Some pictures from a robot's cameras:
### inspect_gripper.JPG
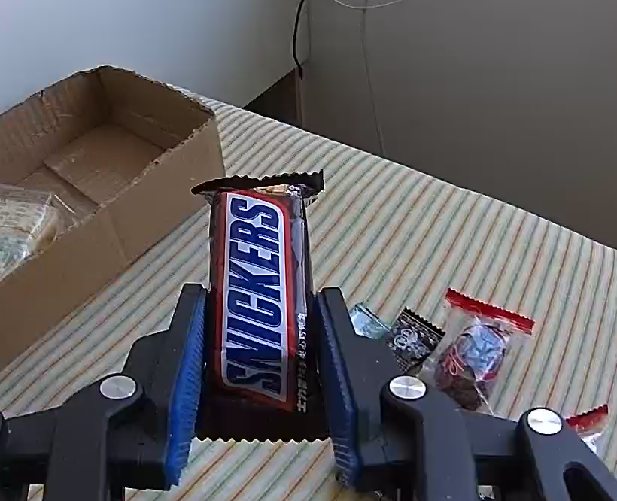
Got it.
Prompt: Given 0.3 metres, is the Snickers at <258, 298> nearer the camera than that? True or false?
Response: true

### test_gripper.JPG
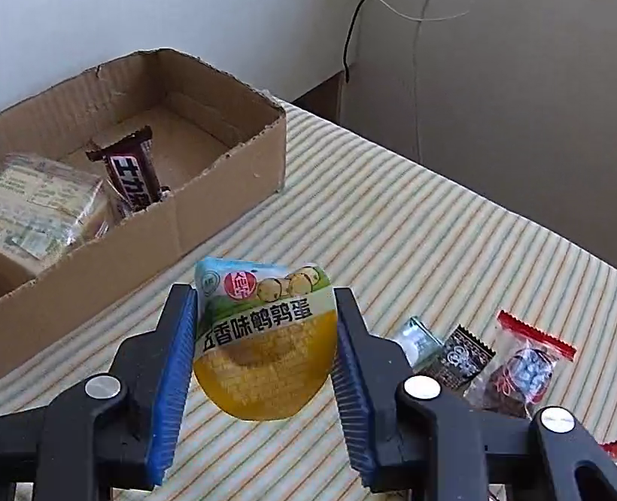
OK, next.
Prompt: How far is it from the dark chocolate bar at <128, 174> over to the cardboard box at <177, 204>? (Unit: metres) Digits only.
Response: 0.045

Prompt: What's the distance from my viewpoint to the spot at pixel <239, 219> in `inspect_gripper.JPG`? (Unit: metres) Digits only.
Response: 0.120

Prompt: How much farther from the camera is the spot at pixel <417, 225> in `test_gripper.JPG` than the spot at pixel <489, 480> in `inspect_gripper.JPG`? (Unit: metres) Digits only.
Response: 0.244

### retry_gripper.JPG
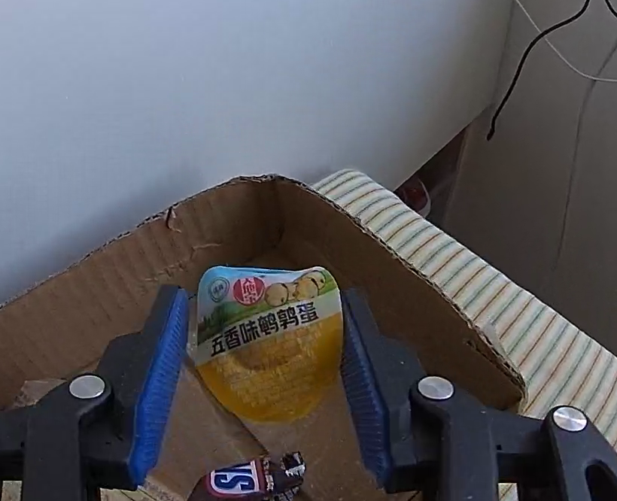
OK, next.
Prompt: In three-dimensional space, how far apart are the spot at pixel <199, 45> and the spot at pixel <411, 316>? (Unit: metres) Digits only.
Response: 0.160

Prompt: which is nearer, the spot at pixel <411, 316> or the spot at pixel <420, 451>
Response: spot at pixel <420, 451>

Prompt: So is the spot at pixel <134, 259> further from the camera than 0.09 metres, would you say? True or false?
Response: true

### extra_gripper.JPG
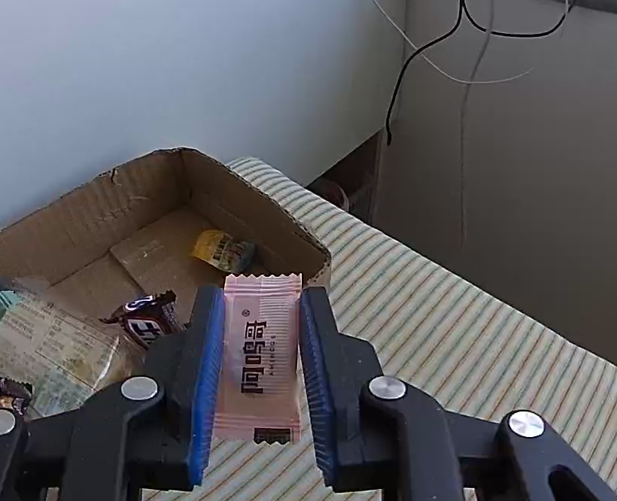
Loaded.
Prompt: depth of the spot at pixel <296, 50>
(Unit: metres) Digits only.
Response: 0.445

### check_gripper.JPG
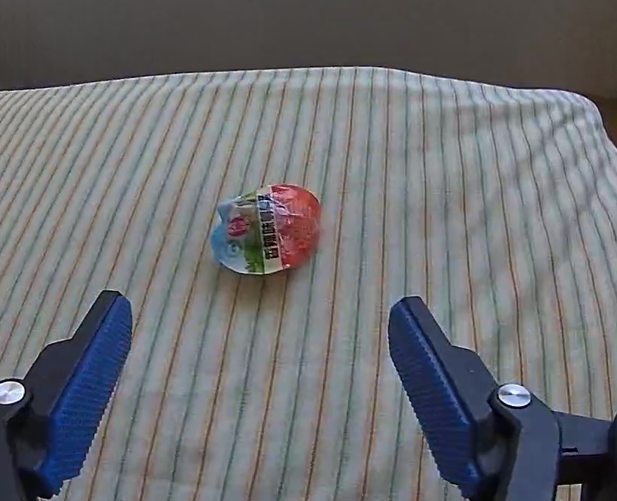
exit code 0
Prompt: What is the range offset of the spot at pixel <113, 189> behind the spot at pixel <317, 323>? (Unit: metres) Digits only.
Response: 0.037

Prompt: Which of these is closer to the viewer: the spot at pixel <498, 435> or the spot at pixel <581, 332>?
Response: spot at pixel <498, 435>

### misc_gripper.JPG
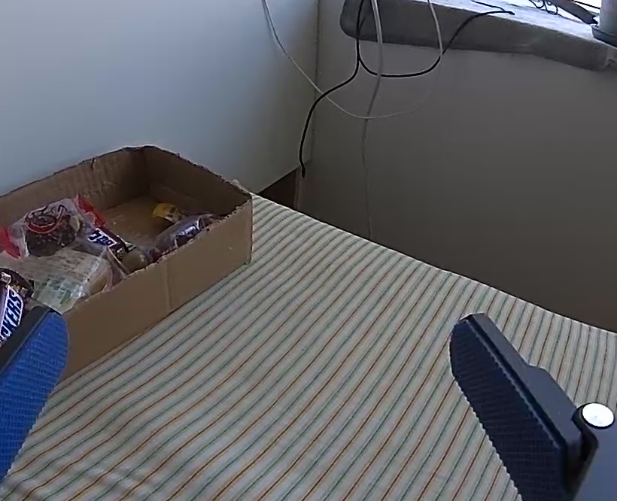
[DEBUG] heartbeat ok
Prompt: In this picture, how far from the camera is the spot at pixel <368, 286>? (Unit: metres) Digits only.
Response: 0.390

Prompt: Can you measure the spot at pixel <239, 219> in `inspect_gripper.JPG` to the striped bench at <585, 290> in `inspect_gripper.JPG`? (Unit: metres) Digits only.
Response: 0.252

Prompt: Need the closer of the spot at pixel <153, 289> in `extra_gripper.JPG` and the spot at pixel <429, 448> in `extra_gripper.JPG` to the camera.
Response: spot at pixel <429, 448> in `extra_gripper.JPG`

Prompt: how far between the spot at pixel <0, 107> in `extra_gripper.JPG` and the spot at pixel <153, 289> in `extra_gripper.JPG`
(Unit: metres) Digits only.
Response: 0.165

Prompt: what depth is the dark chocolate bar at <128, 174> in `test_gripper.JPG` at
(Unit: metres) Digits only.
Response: 0.266

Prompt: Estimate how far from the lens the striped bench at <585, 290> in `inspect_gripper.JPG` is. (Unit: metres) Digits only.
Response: 0.266

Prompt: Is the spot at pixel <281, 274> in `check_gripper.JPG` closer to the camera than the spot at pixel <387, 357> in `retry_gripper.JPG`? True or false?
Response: false

